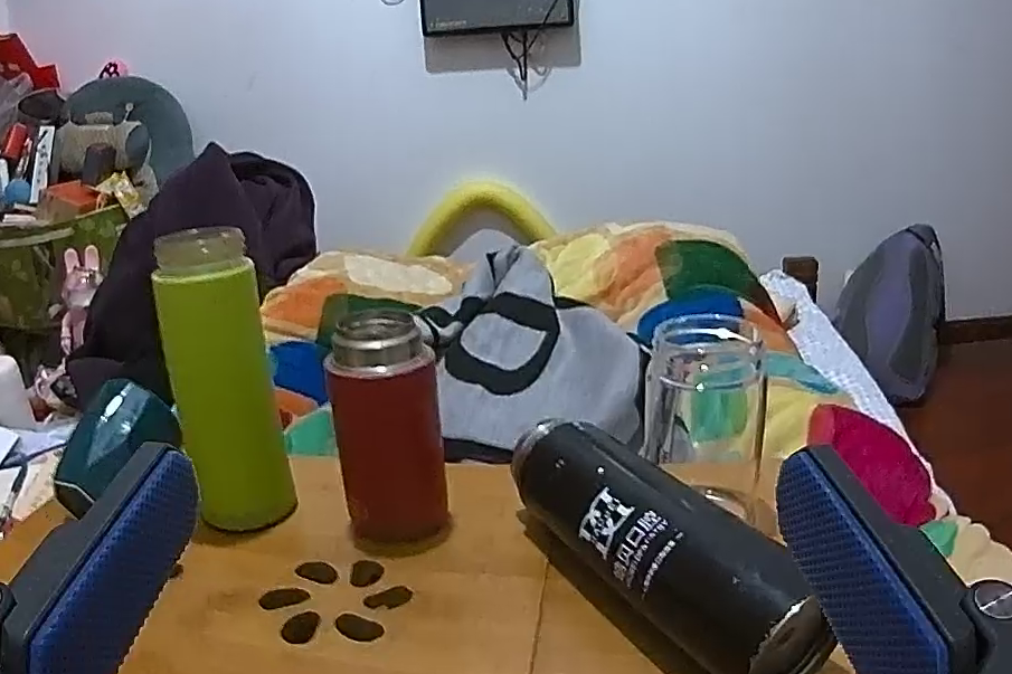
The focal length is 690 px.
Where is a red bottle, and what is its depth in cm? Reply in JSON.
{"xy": [381, 362], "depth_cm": 35.1}
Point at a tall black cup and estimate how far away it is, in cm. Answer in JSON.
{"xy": [722, 589], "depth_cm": 23.5}
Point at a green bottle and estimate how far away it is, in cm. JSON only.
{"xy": [207, 301], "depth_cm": 35.6}
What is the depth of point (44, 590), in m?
0.07
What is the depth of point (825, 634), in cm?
21.8
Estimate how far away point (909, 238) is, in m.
1.55
